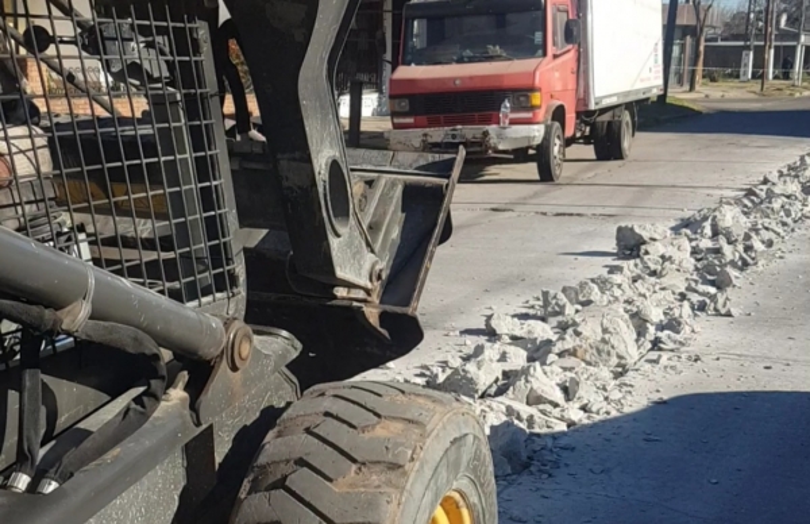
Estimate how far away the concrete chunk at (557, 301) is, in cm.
699.0
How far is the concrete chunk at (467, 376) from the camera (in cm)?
532.0
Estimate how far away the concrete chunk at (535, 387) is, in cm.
512.9
